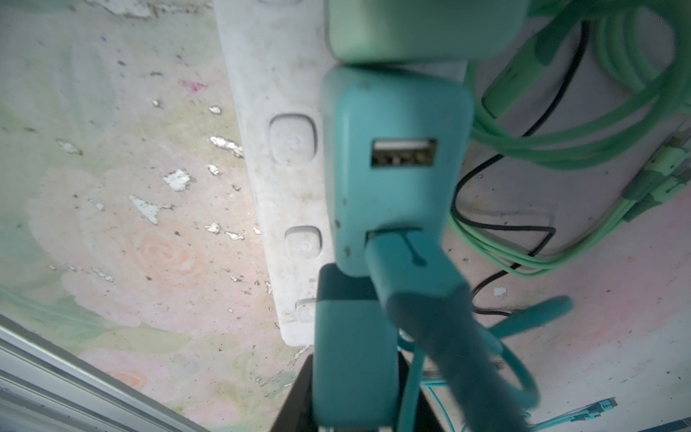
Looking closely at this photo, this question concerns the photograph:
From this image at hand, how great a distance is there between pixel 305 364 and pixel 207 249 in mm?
92

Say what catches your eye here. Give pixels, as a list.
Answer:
- open USB port (396, 157)
- teal rectangular charger block (355, 355)

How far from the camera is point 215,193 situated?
0.405ft

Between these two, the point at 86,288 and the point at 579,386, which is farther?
the point at 579,386

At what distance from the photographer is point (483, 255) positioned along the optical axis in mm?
166

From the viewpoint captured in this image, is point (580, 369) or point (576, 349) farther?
point (580, 369)

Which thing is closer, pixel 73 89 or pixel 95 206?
pixel 73 89

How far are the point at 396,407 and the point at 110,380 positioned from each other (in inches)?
9.56

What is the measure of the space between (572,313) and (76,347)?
0.396 m

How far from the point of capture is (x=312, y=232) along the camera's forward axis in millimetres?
104

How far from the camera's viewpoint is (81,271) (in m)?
0.137

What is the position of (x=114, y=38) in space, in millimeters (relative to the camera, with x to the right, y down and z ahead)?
(-86, -64, 89)

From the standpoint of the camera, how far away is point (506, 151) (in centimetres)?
12.6

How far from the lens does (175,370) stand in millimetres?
194

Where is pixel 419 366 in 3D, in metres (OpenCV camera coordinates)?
(0.019, 0.037, 0.068)

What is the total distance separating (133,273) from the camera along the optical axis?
0.467 ft

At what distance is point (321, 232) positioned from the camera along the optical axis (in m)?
0.106

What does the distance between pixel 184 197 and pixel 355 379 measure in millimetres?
113
